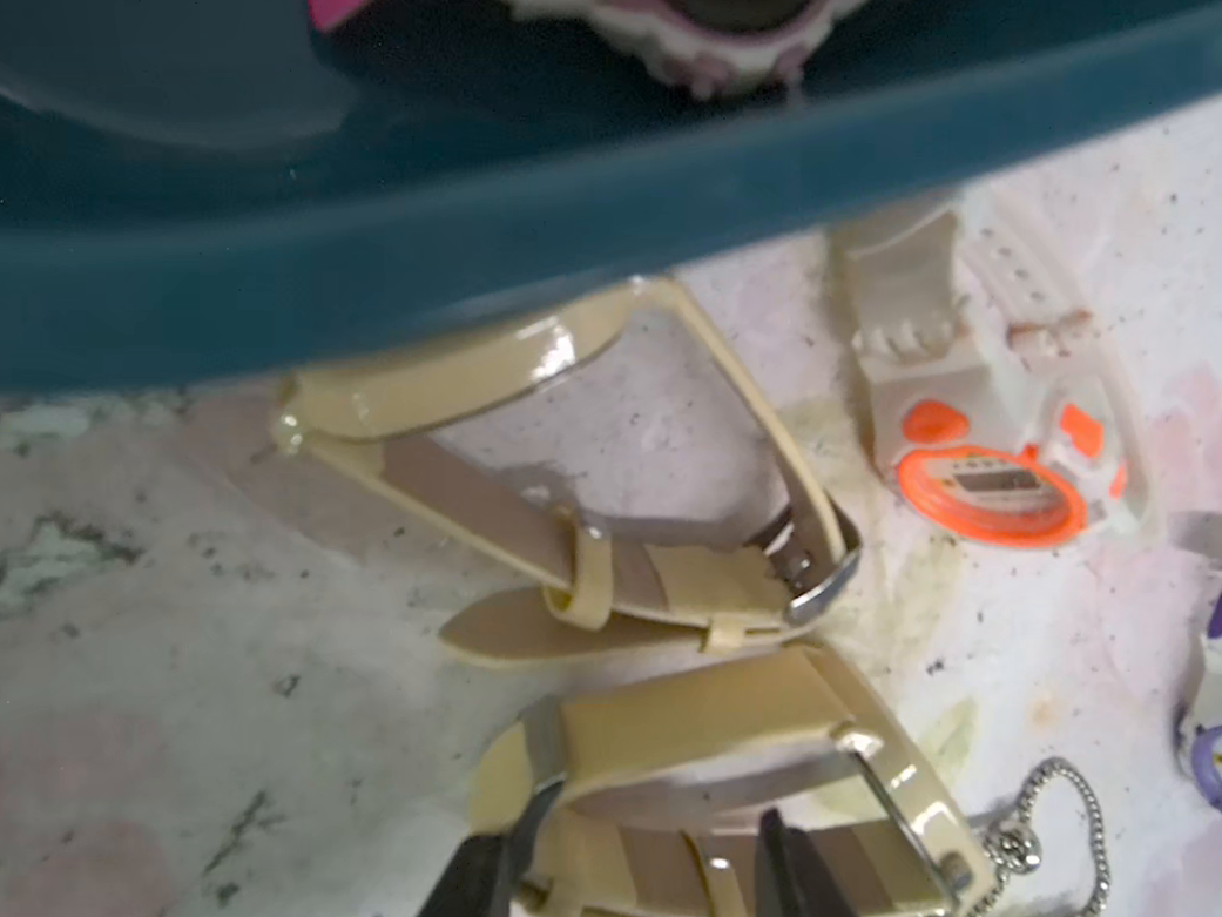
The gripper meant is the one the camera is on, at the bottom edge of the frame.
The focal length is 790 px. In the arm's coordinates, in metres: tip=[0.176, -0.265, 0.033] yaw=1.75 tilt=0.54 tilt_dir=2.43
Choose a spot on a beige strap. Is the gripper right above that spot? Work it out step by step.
Beige strap: at (630, 878)
Spot straight below the gripper: (593, 816)
Error right in the image ≈ 0.004 m
Error up in the image ≈ -0.008 m
Image right, in the arm's axes = (cos(yaw), sin(yaw)) = (cos(1.75), sin(1.75)) = (-0.178, 0.984)
Image up, in the arm's axes = (-sin(yaw), cos(yaw)) = (-0.984, -0.178)
Move = error right * image right + error up * image up = 0.004 * (-0.178, 0.984) + (-0.008) * (-0.984, -0.178) = (0.007, 0.005) m
Goal = tip + move = (0.176, -0.265) + (0.007, 0.005) = (0.183, -0.260) m
Distance to move = sqrt(0.007^2 + 0.005^2) = 0.009 m
Lined up (within 0.02 m)? 0.009 < 0.02, so yes
